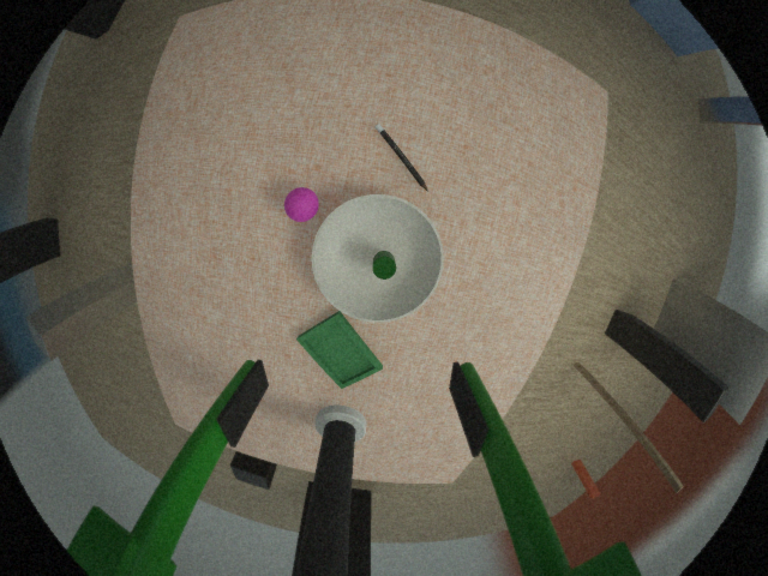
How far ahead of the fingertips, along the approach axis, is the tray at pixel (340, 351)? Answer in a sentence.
Along where the gripper points, the separation between its tips and the tray at pixel (340, 351) is 9.2 inches.
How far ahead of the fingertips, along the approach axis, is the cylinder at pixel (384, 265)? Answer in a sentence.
Along where the gripper points, the separation between its tips and the cylinder at pixel (384, 265) is 7.7 inches.
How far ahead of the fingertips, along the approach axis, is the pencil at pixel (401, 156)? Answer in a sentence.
Along where the gripper points, the separation between its tips and the pencil at pixel (401, 156) is 8.6 inches.
